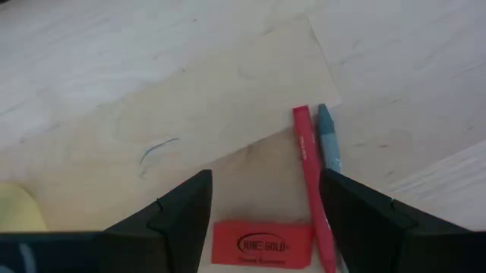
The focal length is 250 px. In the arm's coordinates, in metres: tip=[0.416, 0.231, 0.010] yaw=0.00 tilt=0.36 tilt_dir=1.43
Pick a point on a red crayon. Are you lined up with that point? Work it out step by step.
Red crayon: at (308, 182)
Spot straight below the gripper: (263, 177)
Offset right in the picture ≈ 0.022 m
Offset up in the picture ≈ -0.003 m
Picture right, in the arm's axes = (cos(yaw), sin(yaw)) = (cos(0.00), sin(0.00)) = (1.000, 0.000)
Picture up, in the arm's axes = (-sin(yaw), cos(yaw)) = (0.000, 1.000)
Move = offset right × picture right + offset up × picture up = 0.022 × (1.000, 0.000) + (-0.003) × (0.000, 1.000) = (0.022, -0.003) m
Target = tip + move = (0.416, 0.231) + (0.022, -0.003) = (0.438, 0.228) m
Length of the move = √(0.022² + (-0.003)²) = 0.022 m
Lined up (within 0.02 m)? 0.022 ≥ 0.02, so no
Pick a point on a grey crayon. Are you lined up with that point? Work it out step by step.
Grey crayon: at (327, 140)
Spot straight below the gripper: (263, 177)
Offset right in the picture ≈ 0.031 m
Offset up in the picture ≈ 0.018 m
Picture right, in the arm's axes = (cos(yaw), sin(yaw)) = (cos(0.00), sin(0.00)) = (1.000, 0.000)
Picture up, in the arm's axes = (-sin(yaw), cos(yaw)) = (0.000, 1.000)
Move = offset right × picture right + offset up × picture up = 0.031 × (1.000, 0.000) + 0.018 × (0.000, 1.000) = (0.031, 0.018) m
Target = tip + move = (0.416, 0.231) + (0.031, 0.018) = (0.447, 0.249) m
Length of the move = √(0.031² + 0.018²) = 0.036 m
Lined up (within 0.02 m)? 0.036 ≥ 0.02, so no
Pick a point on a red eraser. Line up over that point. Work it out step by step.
Red eraser: at (261, 244)
Spot straight below the gripper: (263, 177)
Offset right in the picture ≈ -0.001 m
Offset up in the picture ≈ -0.033 m
Picture right, in the arm's axes = (cos(yaw), sin(yaw)) = (cos(0.00), sin(0.00)) = (1.000, 0.000)
Picture up, in the arm's axes = (-sin(yaw), cos(yaw)) = (0.000, 1.000)
Move = offset right × picture right + offset up × picture up = -0.001 × (1.000, 0.000) + (-0.033) × (0.000, 1.000) = (-0.001, -0.033) m
Target = tip + move = (0.416, 0.231) + (-0.001, -0.033) = (0.415, 0.198) m
Length of the move = √((-0.001)² + (-0.033)²) = 0.033 m
Lined up to begin with (within 0.02 m)? 0.033 ≥ 0.02, so no
